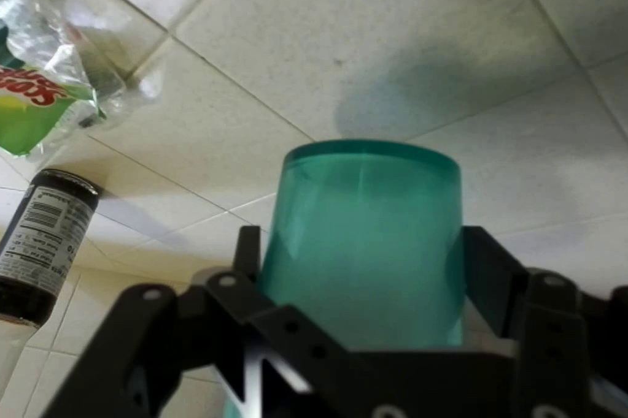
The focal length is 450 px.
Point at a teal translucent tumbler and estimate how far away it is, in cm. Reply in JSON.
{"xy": [361, 265], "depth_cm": 13.4}
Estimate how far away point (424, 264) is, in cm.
13.7
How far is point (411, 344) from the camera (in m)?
0.129
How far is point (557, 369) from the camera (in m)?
0.080
